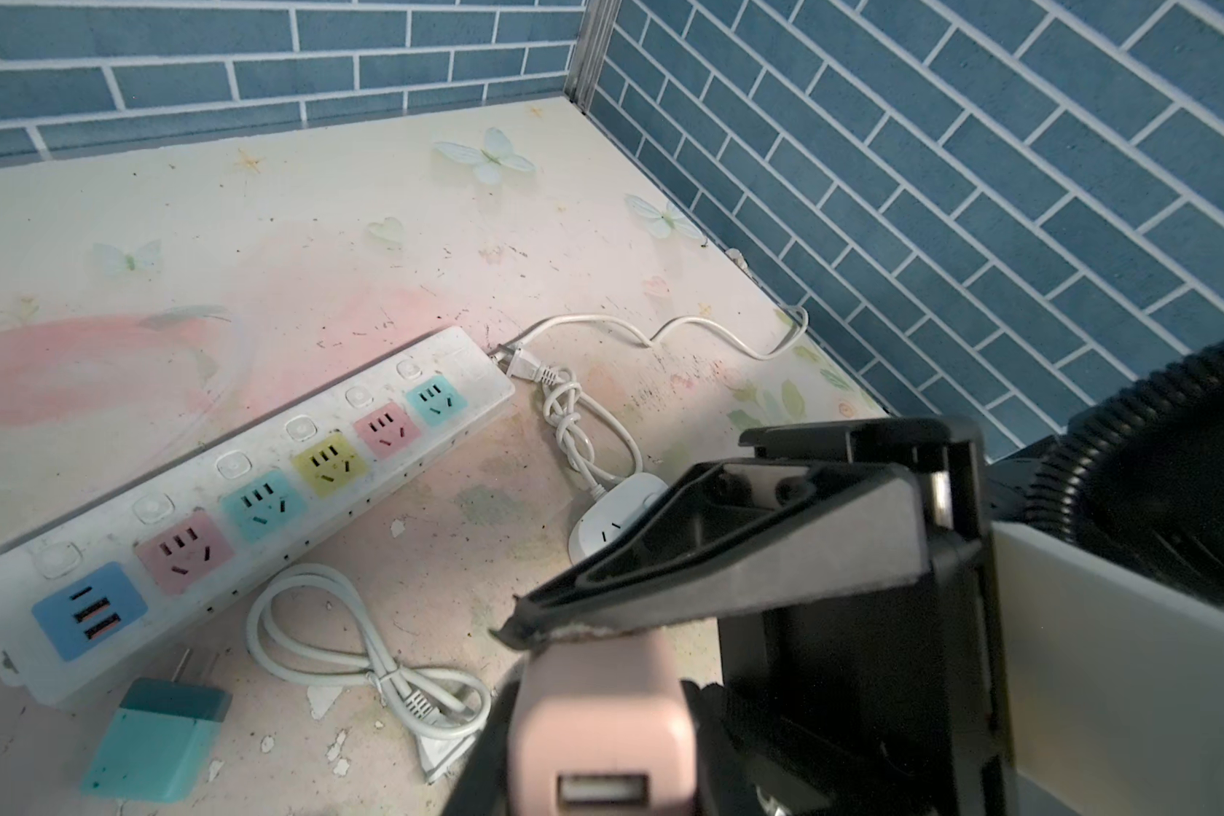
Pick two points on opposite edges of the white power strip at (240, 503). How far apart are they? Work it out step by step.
Real span: about 8.5 cm
Endpoints: (208, 447), (278, 569)
Span in the image = sqrt((278 - 208)^2 + (569 - 447)^2) = 141 px
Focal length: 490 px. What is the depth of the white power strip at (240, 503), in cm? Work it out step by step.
Depth = focal length * real span / span in the image = 490 * 8.5 / 141 = 29.5 cm
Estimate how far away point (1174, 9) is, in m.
0.40
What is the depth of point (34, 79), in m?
0.38
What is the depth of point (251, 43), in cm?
45.7
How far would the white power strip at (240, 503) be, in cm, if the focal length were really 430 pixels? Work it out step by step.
Depth = focal length * real span / span in the image = 430 * 8.5 / 141 = 25.9 cm
